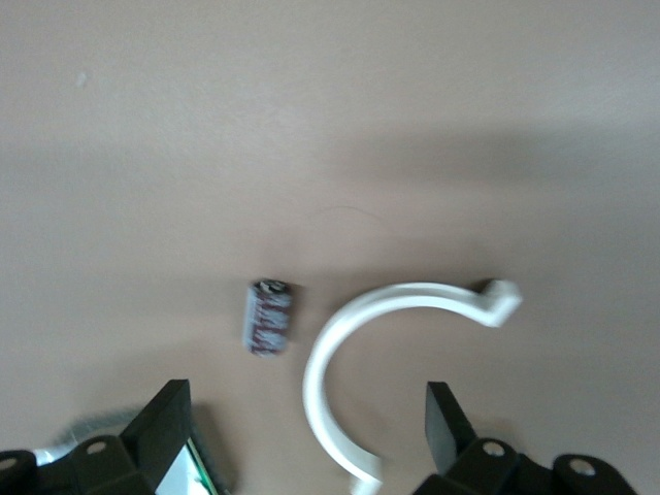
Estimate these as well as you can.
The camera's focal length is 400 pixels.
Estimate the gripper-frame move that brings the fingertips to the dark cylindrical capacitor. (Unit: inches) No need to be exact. 1 inch to the left; 1 inch up; 4 inches forward
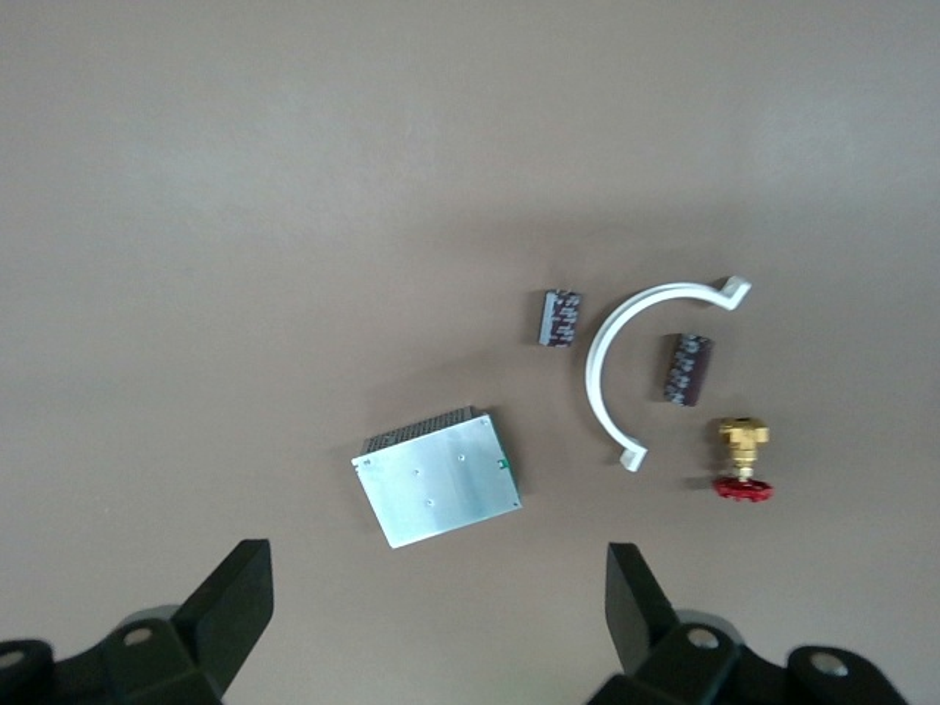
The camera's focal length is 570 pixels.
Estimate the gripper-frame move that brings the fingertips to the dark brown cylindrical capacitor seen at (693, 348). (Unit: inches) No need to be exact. 8 inches to the right; 2 inches up; 14 inches forward
